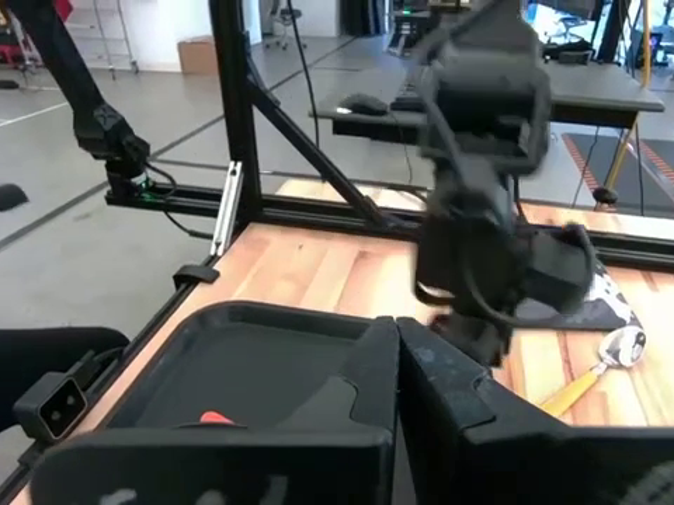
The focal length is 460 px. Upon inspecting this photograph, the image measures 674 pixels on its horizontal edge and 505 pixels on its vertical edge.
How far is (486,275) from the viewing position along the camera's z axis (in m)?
0.282

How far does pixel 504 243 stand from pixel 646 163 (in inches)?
149.88

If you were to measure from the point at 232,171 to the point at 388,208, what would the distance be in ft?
0.879

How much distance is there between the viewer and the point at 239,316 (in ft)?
1.853

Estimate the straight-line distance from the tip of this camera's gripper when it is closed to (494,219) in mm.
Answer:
178

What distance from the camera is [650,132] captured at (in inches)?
153.06

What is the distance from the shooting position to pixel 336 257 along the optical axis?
0.693m

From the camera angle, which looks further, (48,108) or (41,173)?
(48,108)

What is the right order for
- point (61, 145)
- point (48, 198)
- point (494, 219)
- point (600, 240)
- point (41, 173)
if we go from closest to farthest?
point (494, 219), point (600, 240), point (48, 198), point (41, 173), point (61, 145)

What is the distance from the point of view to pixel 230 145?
2.367 feet

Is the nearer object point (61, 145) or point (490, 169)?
point (490, 169)

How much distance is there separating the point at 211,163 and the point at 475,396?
3.384m

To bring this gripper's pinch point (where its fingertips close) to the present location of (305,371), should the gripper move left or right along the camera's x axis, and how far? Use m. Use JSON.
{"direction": "left", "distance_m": 0.049}

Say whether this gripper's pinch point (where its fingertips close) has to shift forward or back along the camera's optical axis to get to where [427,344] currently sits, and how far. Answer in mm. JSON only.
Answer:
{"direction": "back", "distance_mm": 20}

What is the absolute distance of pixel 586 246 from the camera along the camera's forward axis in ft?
1.106

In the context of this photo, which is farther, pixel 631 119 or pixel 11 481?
pixel 631 119

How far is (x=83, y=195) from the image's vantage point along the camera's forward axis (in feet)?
9.402

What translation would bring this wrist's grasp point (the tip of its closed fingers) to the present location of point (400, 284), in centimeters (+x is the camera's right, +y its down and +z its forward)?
(7.4, 2.5, 52.4)

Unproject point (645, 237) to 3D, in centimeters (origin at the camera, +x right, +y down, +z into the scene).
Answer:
(49.1, -2.3, 70.0)

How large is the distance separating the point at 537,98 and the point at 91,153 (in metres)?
0.727

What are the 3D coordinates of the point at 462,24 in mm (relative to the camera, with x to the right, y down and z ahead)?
(87, -158, 312)

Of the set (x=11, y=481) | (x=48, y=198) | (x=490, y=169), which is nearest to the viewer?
(x=490, y=169)

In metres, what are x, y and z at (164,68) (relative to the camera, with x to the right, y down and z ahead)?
(-1.994, -2.143, 5.365)

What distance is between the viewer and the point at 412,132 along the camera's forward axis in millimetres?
1078

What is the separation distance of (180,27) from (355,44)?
1.994m

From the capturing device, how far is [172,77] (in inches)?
210.81

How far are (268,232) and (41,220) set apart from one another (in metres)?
2.411
